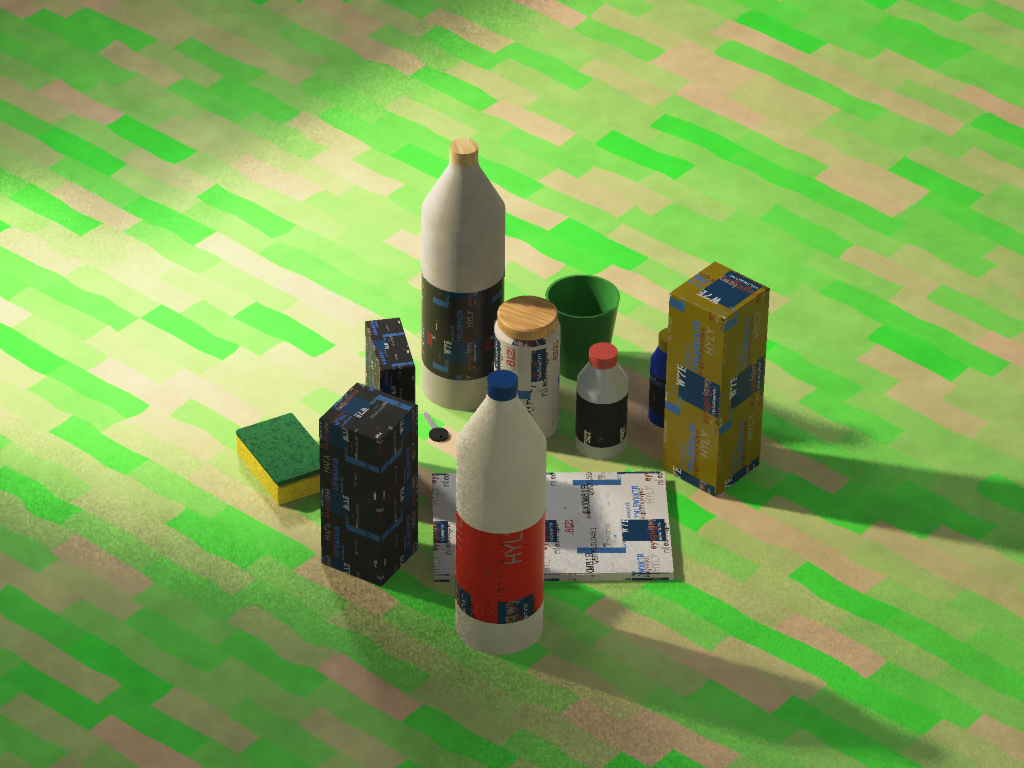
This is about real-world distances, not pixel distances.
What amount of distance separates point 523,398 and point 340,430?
0.997 feet

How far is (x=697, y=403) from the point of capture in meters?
4.485

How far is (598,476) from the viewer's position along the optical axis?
4.547 meters

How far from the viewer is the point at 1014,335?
15.652 feet

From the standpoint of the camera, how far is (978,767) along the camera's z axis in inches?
165.60

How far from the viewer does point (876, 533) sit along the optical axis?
176.85 inches

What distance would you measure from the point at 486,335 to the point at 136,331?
41.5 centimetres

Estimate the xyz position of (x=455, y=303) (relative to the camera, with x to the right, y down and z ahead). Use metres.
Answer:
(-0.059, -0.085, 4.566)

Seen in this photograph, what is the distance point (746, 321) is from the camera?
14.545 feet

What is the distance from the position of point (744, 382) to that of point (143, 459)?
2.100 ft

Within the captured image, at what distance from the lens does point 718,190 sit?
498.8 centimetres

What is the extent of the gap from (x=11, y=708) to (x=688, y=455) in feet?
2.521

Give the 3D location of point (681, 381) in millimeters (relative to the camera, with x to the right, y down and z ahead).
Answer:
(175, -3, 4486)

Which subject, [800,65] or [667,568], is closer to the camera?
[667,568]

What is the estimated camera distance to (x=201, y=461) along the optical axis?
4.574 metres

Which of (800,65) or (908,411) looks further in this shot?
(800,65)

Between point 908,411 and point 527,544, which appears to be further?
point 908,411
